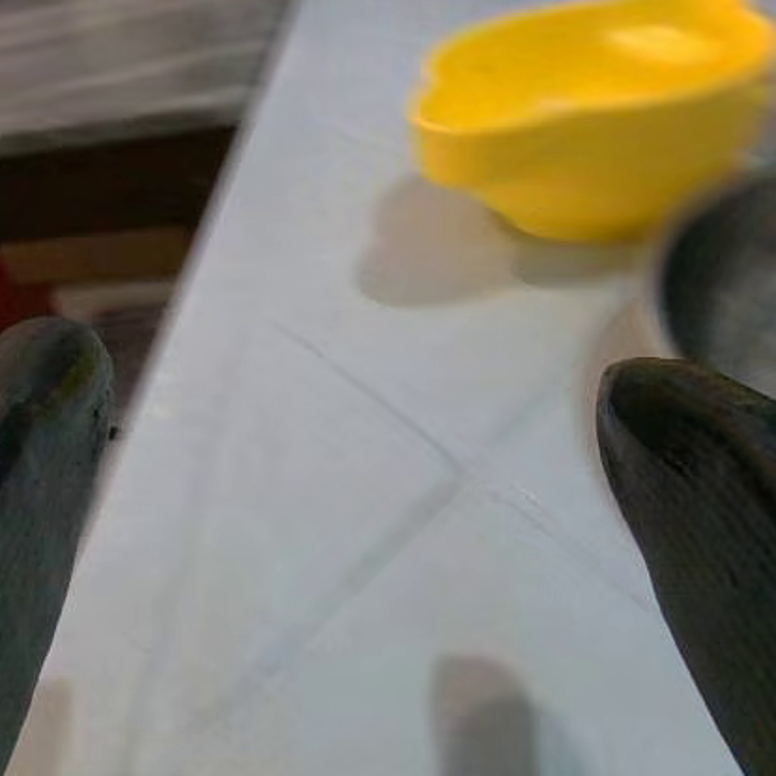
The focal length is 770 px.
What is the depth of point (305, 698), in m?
0.144
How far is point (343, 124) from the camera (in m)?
0.374
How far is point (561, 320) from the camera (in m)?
0.221
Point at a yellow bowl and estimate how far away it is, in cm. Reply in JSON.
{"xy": [597, 79], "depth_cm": 28.5}
